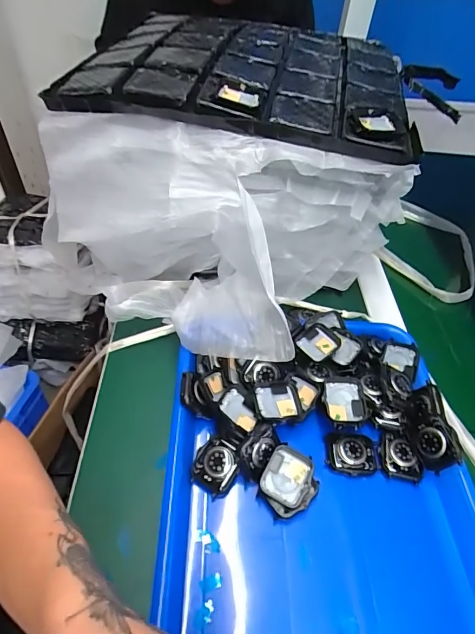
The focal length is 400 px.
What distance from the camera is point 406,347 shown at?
1.325 feet

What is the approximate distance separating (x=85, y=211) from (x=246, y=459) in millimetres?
282

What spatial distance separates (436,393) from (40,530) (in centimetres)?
33.1

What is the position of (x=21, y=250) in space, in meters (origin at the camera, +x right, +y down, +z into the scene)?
(-0.510, -0.158, 0.940)

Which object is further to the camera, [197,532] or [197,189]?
[197,189]

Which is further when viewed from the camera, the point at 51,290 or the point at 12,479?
the point at 51,290

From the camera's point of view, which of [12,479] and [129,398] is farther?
[129,398]

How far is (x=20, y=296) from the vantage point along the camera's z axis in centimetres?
99.9

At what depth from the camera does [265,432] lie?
1.124 feet

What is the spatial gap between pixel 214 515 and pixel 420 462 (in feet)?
0.61

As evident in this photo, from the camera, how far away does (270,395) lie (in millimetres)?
370

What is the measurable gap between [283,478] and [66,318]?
88.0 centimetres

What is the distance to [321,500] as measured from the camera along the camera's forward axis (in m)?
0.34

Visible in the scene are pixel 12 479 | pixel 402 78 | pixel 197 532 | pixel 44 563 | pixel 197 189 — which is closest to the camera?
pixel 44 563

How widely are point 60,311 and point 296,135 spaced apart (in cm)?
86.9

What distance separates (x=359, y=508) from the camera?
338 mm

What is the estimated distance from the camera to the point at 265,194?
1.264ft

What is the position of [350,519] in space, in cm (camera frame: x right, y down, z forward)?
(9.5, 16.9, 33.3)

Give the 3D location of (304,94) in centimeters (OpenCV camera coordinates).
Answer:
(6.2, -20.7, 37.2)

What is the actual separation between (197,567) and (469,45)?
4.134 feet

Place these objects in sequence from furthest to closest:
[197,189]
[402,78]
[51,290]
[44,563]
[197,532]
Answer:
[51,290] → [402,78] → [197,189] → [197,532] → [44,563]

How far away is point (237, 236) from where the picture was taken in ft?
1.22

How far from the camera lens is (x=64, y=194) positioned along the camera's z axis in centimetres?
39.8
